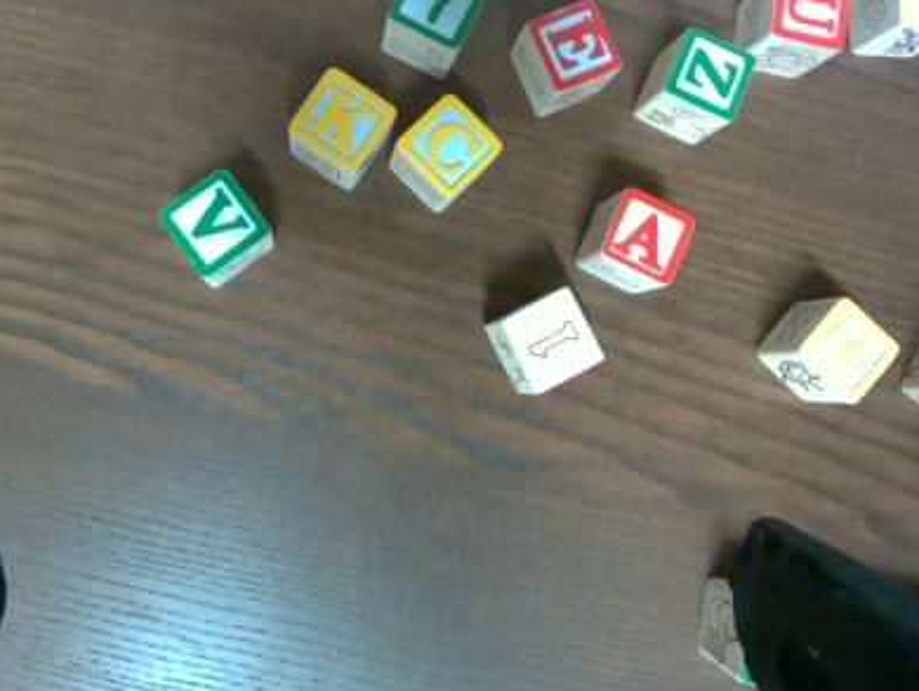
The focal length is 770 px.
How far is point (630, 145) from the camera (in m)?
0.32
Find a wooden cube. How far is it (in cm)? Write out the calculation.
Pixel: (830, 352)
Opposite edges: (793, 388), (864, 313)
Size in pixels = √((864 − 793)² + (388 − 313)²) = 103 px
Actual size ≈ 3.8 cm
Distance from the camera = focal length × actual size ÷ size in pixels = 770 × 3.8 ÷ 103 = 28.4 cm
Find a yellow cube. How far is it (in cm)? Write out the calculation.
Pixel: (446, 149)
Opposite edges: (409, 188), (479, 118)
Size in pixels = √((479 − 409)² + (188 − 118)²) = 99 px
Actual size ≈ 3.7 cm
Distance from the camera = focal length × actual size ÷ size in pixels = 770 × 3.7 ÷ 99 = 28.8 cm
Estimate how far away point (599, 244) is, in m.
0.29
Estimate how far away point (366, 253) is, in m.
0.31
